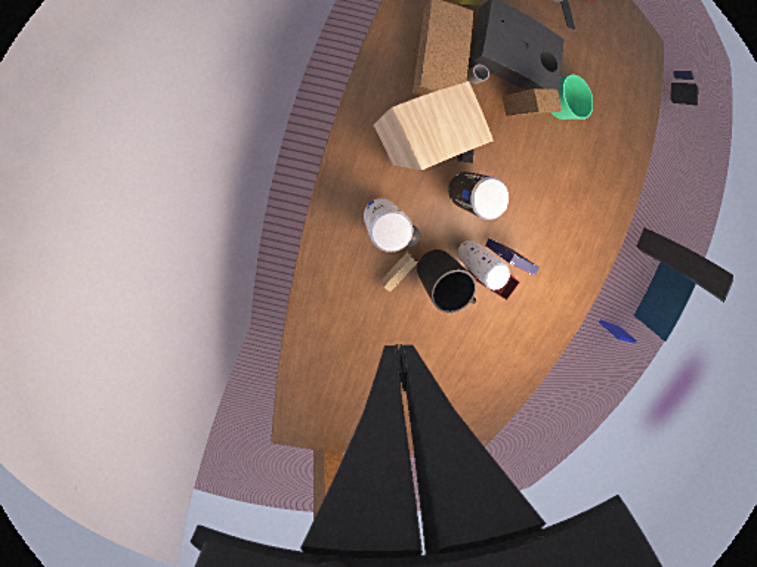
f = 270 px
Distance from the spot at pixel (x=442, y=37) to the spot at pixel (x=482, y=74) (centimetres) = 11
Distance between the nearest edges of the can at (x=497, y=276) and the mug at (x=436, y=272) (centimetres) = 1
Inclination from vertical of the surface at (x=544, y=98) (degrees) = 89
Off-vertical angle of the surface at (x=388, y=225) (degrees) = 90
